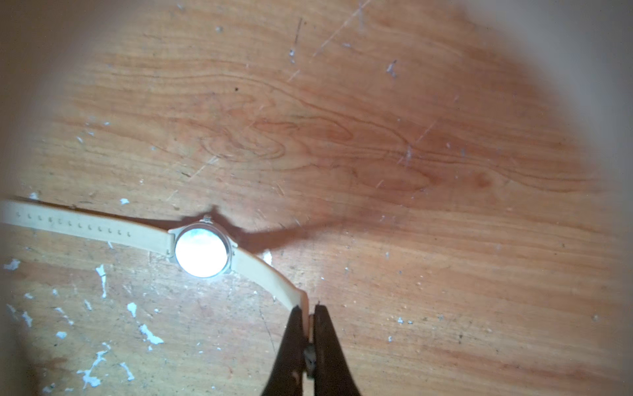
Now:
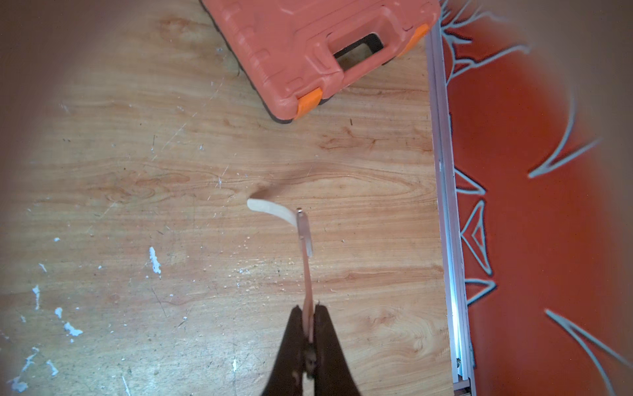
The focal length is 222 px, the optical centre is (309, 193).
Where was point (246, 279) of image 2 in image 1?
[404, 334]
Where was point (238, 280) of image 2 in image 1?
[392, 332]
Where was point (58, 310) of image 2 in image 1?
[132, 306]
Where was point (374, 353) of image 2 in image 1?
out of view
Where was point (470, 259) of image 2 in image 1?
out of view
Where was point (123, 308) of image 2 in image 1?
[217, 327]
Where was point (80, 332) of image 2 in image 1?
[160, 341]
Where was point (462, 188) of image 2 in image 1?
out of view
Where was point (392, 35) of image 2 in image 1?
out of view
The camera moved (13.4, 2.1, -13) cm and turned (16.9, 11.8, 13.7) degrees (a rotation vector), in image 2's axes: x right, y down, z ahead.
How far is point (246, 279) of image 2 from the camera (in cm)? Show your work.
In image 1: (404, 334)
Lens distortion: small, but non-square pixels can throw off triangulation
Estimated depth ≈ 26.2 cm
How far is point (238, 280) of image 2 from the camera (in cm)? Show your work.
In image 1: (392, 332)
Lens distortion: small, but non-square pixels can throw off triangulation
Estimated depth ≈ 26.0 cm
